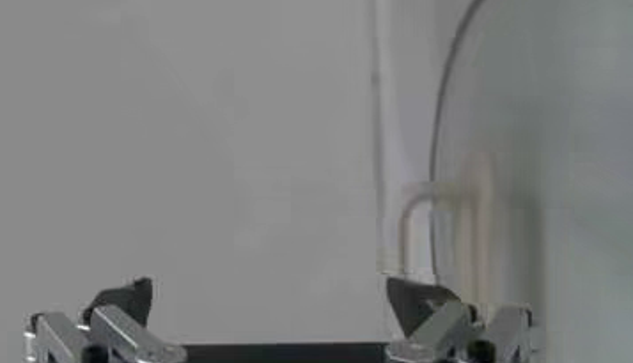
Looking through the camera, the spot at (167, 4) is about 57 cm away.
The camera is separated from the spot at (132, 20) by 57 cm.
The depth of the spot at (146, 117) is 58 cm.
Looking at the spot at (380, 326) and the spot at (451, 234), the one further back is the spot at (380, 326).
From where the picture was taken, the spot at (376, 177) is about 61 cm away.
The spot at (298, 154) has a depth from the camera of 60 cm.
